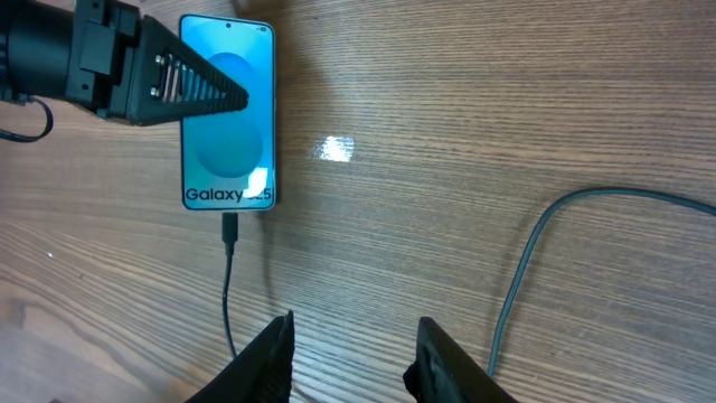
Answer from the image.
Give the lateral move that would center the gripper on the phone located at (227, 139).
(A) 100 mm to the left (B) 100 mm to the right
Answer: A
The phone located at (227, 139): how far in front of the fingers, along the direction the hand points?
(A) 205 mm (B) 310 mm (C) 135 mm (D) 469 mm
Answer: A
